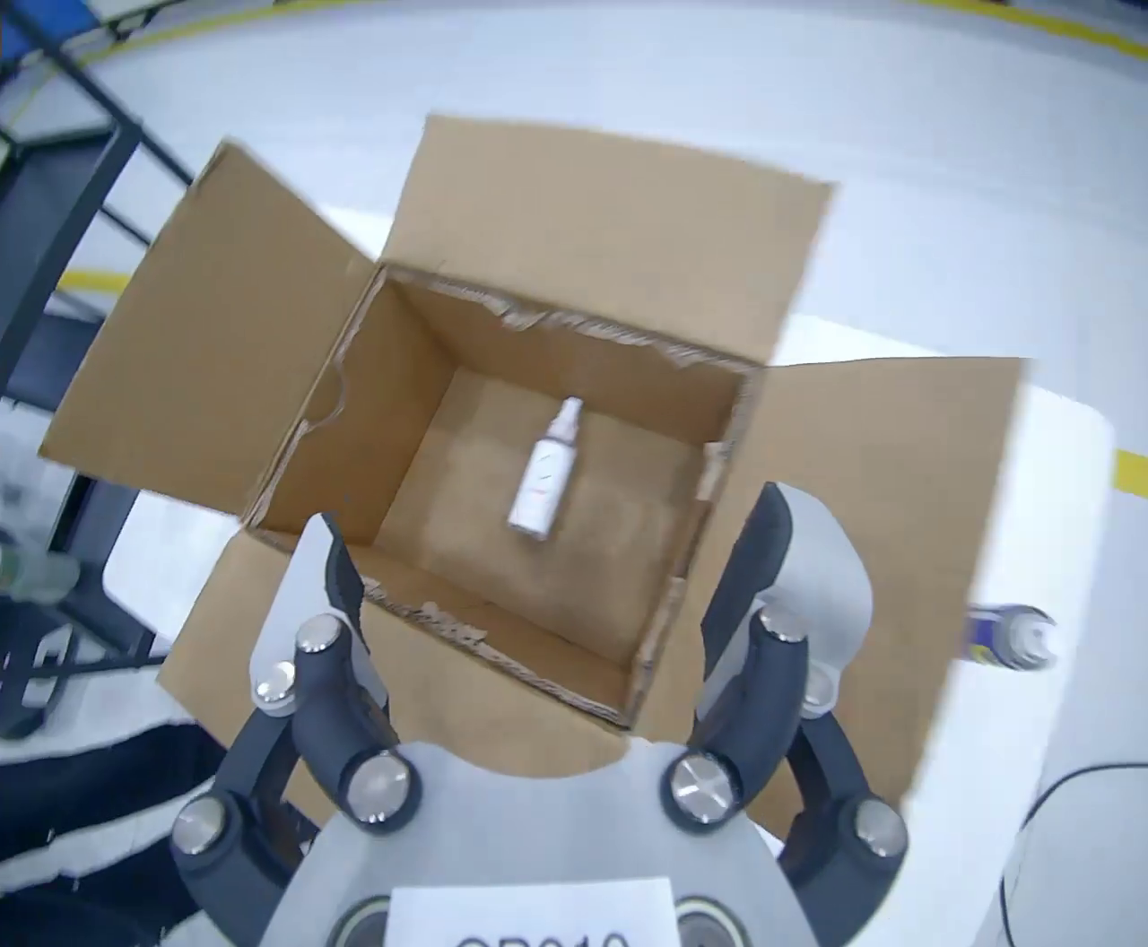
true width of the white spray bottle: 4.2 cm
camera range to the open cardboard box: 29.7 cm
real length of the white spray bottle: 13.8 cm
